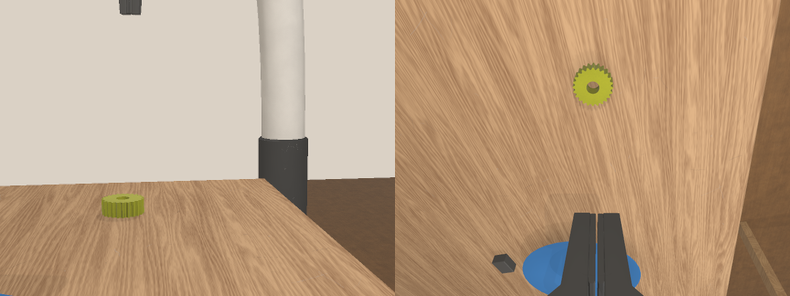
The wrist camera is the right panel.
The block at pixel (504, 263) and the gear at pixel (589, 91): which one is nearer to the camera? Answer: gear
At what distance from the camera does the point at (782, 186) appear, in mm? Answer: 1538
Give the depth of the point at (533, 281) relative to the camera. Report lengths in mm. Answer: 495
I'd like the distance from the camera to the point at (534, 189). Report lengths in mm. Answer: 373
